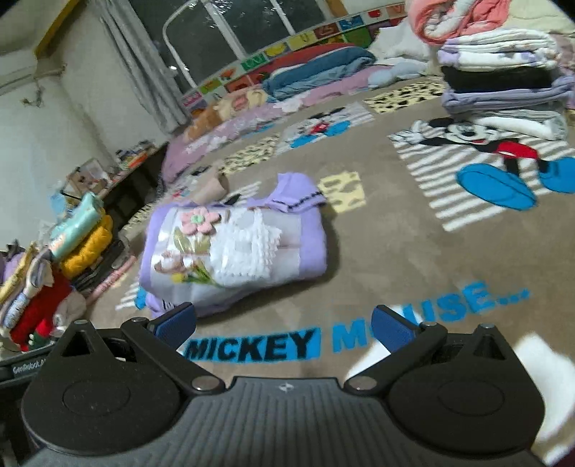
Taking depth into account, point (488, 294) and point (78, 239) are 31 in apart.
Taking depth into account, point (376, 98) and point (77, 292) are 43 in apart.
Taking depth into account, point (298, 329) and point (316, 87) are 48 in apart.
